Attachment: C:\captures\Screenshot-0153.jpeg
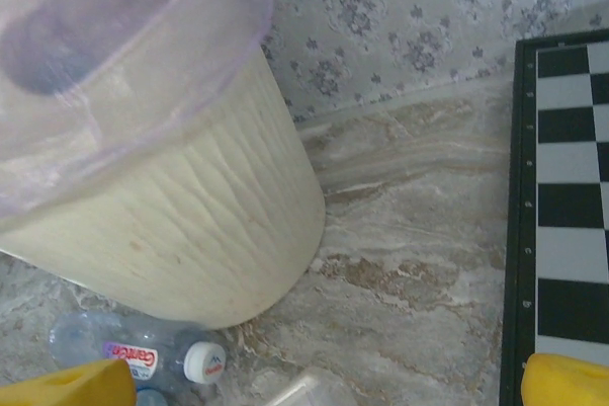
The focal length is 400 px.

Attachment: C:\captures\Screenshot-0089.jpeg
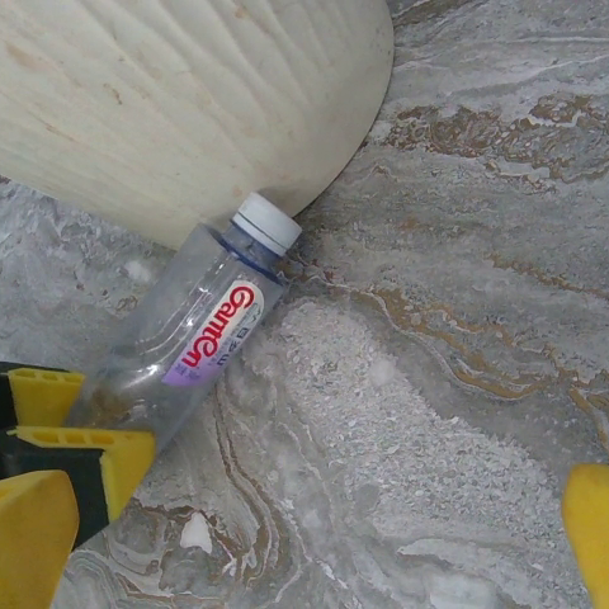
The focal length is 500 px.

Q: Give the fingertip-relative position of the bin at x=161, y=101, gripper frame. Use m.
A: left 0.061, then up 0.061, then forward 0.140
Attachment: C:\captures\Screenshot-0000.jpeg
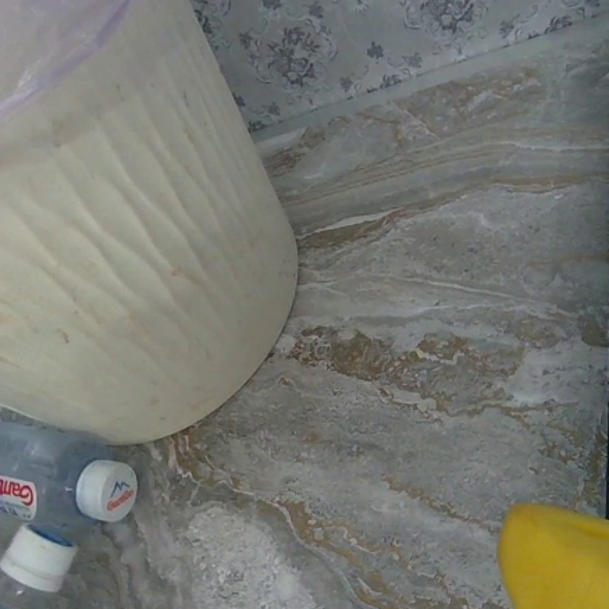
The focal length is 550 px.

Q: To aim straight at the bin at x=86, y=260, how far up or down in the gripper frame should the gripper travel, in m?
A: up 0.006
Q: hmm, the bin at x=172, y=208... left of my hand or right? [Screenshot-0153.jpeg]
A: left
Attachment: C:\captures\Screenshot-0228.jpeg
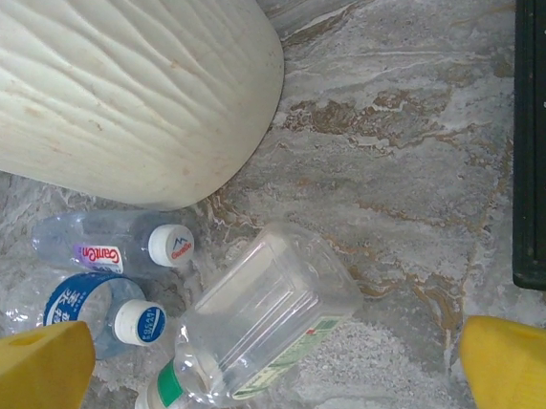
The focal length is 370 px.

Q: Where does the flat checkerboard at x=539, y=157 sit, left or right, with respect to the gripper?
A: right
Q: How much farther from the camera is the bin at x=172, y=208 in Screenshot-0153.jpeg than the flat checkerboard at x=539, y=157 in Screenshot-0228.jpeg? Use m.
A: 0.070
